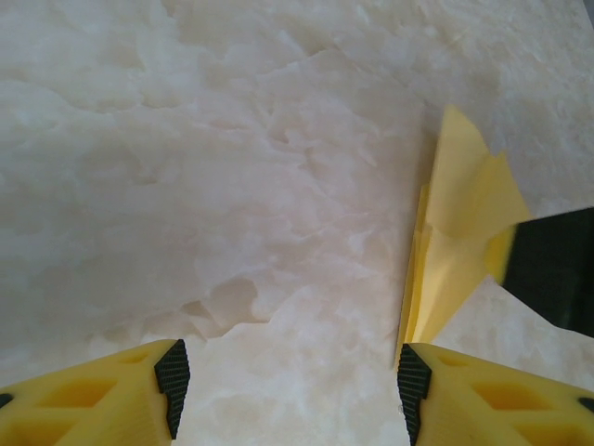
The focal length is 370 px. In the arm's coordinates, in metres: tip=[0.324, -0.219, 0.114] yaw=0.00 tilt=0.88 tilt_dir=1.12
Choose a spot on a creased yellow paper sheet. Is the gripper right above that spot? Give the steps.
Creased yellow paper sheet: at (471, 202)
Going straight down, the gripper lands at: (197, 351)
Error right in the image ≈ 0.204 m
Error up in the image ≈ 0.112 m
Image right, in the arm's axes = (cos(yaw), sin(yaw)) = (cos(0.00), sin(0.00)) = (1.000, 0.000)
Image up, in the arm's axes = (-sin(yaw), cos(yaw)) = (0.000, 1.000)
Move = error right · image right + error up · image up = 0.204 · (1.000, 0.000) + 0.112 · (0.000, 1.000) = (0.204, 0.112) m
Target = tip + move = (0.324, -0.219) + (0.204, 0.112) = (0.528, -0.107) m
Distance to move = √(0.204² + 0.112²) = 0.233 m
Lined up (within 0.02 m)? 0.233 ≥ 0.02, so no
